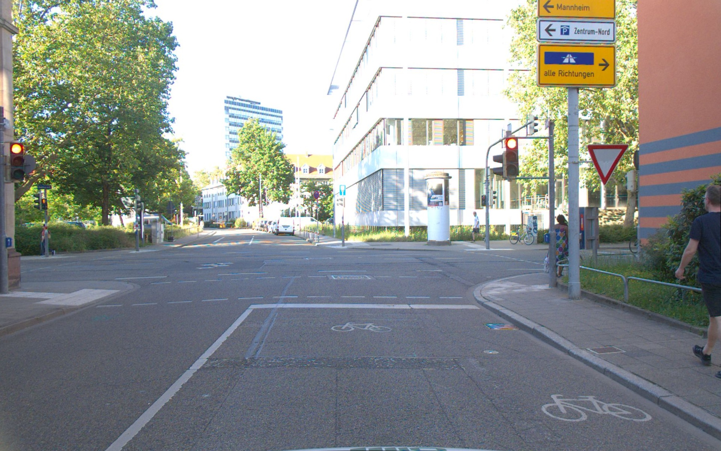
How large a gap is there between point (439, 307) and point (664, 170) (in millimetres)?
8810

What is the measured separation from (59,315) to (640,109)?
15.4 m

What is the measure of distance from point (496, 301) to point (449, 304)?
0.93 metres

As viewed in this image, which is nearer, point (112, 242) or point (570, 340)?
point (570, 340)

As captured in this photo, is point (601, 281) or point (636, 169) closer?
point (601, 281)

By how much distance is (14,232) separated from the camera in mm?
14474

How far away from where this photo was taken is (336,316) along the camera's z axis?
10020 millimetres

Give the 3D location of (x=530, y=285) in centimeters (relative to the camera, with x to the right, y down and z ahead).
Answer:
(378, 140, 1404)

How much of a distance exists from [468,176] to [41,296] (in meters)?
38.1

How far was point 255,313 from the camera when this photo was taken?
10.3m

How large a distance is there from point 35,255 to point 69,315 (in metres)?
24.2

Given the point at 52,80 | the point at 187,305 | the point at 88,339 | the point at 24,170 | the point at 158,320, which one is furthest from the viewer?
the point at 52,80

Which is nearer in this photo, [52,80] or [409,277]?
[409,277]

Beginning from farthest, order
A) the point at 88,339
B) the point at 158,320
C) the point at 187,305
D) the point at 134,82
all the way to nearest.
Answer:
the point at 134,82 > the point at 187,305 > the point at 158,320 > the point at 88,339

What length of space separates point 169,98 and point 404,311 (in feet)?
95.0

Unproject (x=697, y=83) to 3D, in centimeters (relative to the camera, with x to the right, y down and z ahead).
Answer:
(812, -324, 1488)

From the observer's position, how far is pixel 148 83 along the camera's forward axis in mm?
32932

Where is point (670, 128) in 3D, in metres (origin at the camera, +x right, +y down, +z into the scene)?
(8.02, -2.34, 16.01)

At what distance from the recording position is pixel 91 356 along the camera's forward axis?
7.48 meters

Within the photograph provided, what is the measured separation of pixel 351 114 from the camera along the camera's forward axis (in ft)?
223

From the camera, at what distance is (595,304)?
10.4 m

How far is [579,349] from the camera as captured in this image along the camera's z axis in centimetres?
752

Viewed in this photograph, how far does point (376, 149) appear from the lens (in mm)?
50541
